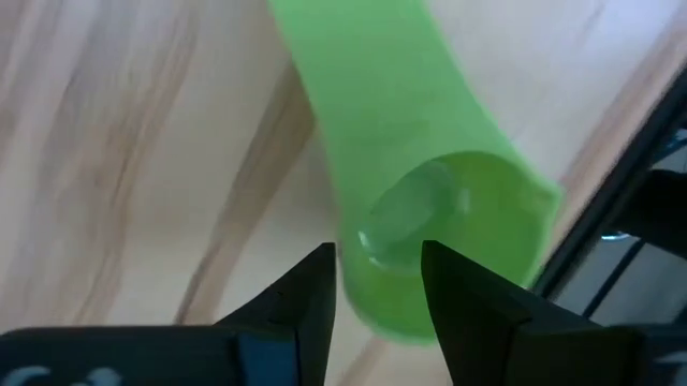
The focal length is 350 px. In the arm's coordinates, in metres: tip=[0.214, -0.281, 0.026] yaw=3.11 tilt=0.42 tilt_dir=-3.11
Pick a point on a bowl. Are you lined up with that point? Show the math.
Bowl: pixel (462, 204)
Going straight down, the gripper lands at: (339, 221)
Error right in the picture: about 0.050 m
Error up in the picture: about 0.004 m
Picture right, in the arm's axes = (cos(yaw), sin(yaw)) = (cos(3.11), sin(3.11)) = (-1.000, 0.032)
Picture up, in the arm's axes = (-sin(yaw), cos(yaw)) = (-0.032, -1.000)
Move = error right * picture right + error up * picture up = 0.050 * (-1.000, 0.032) + 0.004 * (-0.032, -1.000) = (-0.050, -0.002) m
New position = tip + move = (0.214, -0.281) + (-0.050, -0.002) = (0.164, -0.283) m
Distance to move = sqrt((-0.050)^2 + (-0.002)^2) = 0.050 m
Lined up (within 0.02 m)? 0.050 >= 0.02, so no
